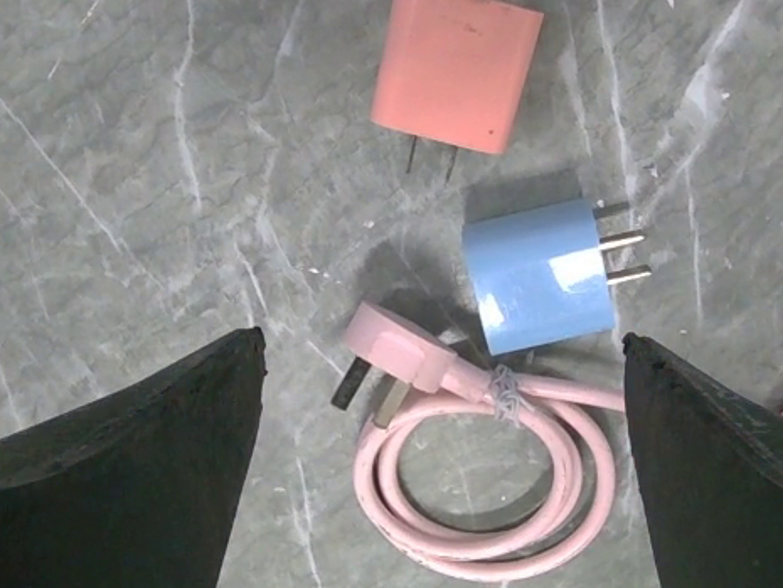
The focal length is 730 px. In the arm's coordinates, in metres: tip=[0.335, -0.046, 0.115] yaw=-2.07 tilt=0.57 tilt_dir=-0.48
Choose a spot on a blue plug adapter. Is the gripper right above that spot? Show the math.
Blue plug adapter: at (539, 273)
Going straight down, the gripper lands at: (458, 216)
Error right in the picture: about 0.026 m
Error up in the picture: about -0.010 m
Picture right, in the arm's axes = (cos(yaw), sin(yaw)) = (cos(-2.07), sin(-2.07)) = (-0.479, -0.878)
Picture up, in the arm's axes = (-sin(yaw), cos(yaw)) = (0.878, -0.479)
Move = error right * picture right + error up * picture up = 0.026 * (-0.479, -0.878) + (-0.010) * (0.878, -0.479) = (-0.021, -0.018) m
New position = tip + move = (0.335, -0.046) + (-0.021, -0.018) = (0.314, -0.064) m
Length of the move = sqrt((-0.021)^2 + (-0.018)^2) = 0.028 m
Lined up (within 0.02 m)? 0.028 >= 0.02, so no
